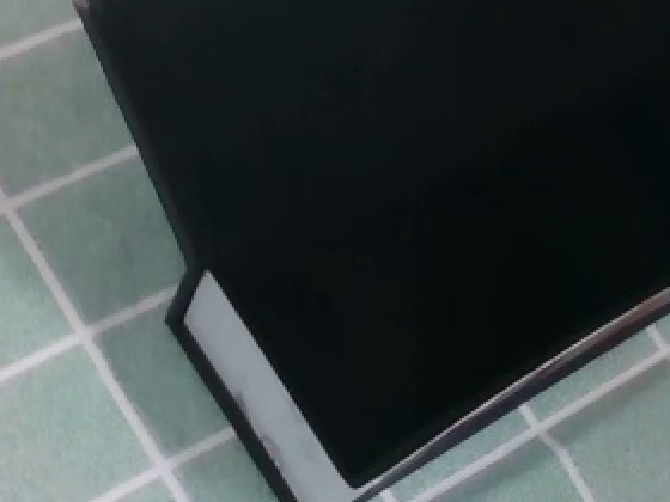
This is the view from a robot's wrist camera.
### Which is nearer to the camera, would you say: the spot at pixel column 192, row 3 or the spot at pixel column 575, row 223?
the spot at pixel column 192, row 3

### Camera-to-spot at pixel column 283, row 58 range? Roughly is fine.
approximately 0.33 m

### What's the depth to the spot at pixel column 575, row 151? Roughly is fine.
approximately 0.37 m

